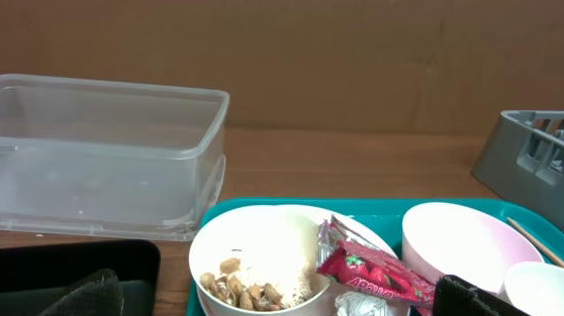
The sideways and vertical offset from the gripper's axis to the scraps @ <248, 289> is 2.4 centimetres to the left and 12.3 centimetres down.
The forward offset of the flat black tray @ <15, 272> from the gripper's fingertips along the approach axis is 13.0 centimetres.
Along the gripper's pointing direction, the scraps @ <248, 289> lie ahead of the fingertips by 11.9 centimetres.
The lateral shift required before the jaws line up with the flat black tray @ <15, 272> is 21.3 centimetres to the left.
